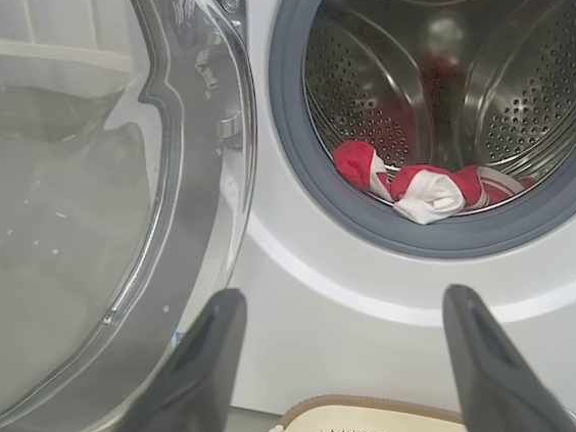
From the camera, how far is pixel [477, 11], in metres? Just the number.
0.633
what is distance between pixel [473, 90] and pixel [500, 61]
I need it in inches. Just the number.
2.1
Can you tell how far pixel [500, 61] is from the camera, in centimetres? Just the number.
64.8
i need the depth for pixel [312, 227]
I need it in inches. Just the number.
20.6
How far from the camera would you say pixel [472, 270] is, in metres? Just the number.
0.501
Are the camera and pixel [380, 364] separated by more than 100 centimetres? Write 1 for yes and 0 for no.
0
